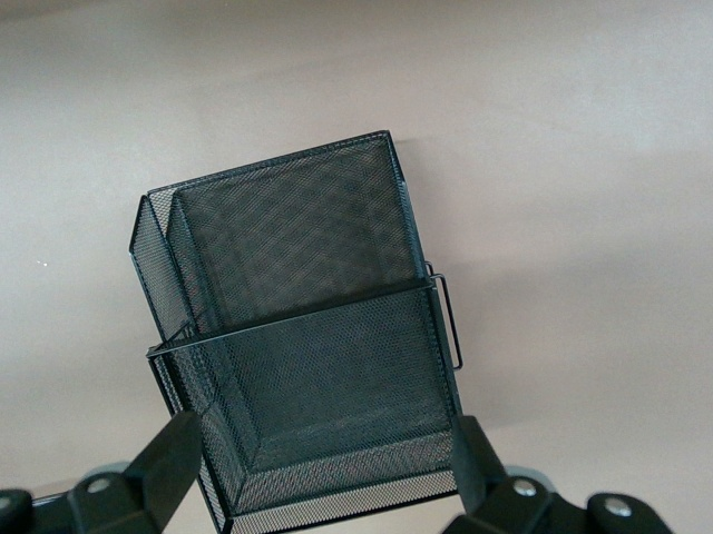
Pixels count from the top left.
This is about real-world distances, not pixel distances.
point column 79, row 27 distance from point column 2, row 359: 40 centimeters.
d(point column 606, row 366, point column 621, row 121): 29 centimeters.
distance from camera to point column 657, row 151: 47 centimeters.
spatial distance point column 51, row 504 to point column 250, row 203: 40 centimeters.
point column 606, row 366 depth: 52 centimeters.
less depth (point column 51, row 504 vs point column 2, row 359): Point column 51, row 504.
point column 621, row 121 range from camera: 47 centimeters.
point column 250, row 203 camera range: 48 centimeters.
